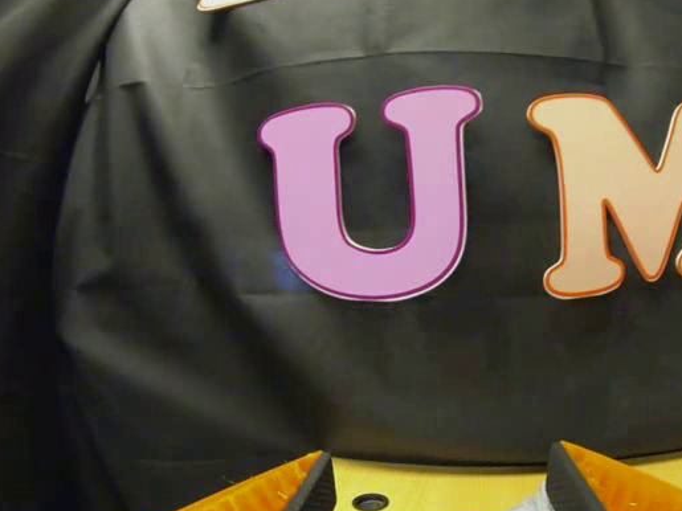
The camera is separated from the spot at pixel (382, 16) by 0.564 metres.
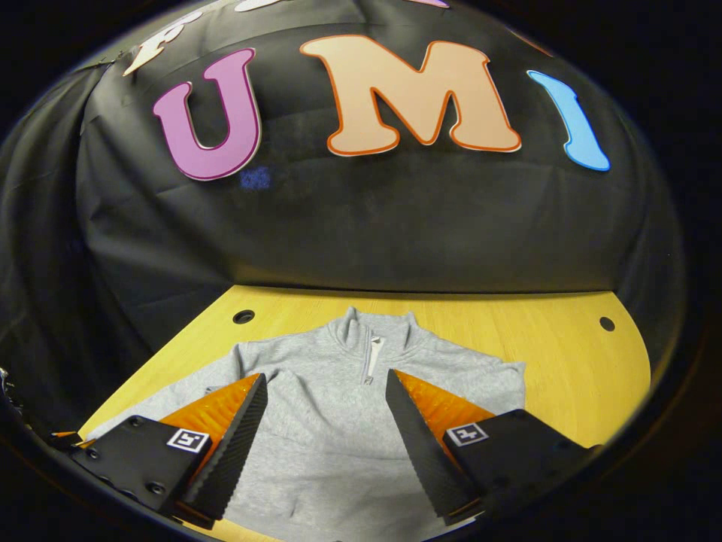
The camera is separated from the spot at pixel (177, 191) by 0.411 metres.
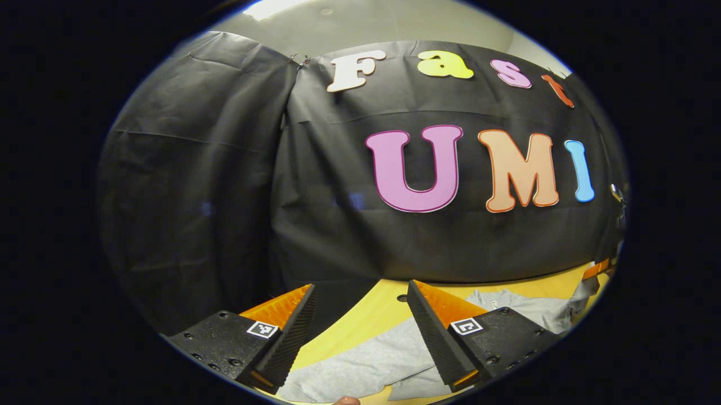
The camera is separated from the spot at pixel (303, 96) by 0.659 metres.
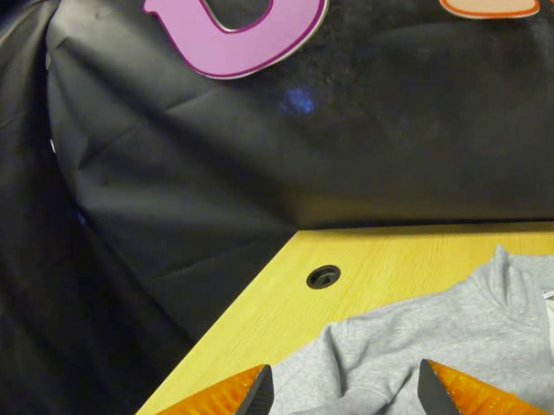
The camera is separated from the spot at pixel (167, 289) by 0.646 metres.
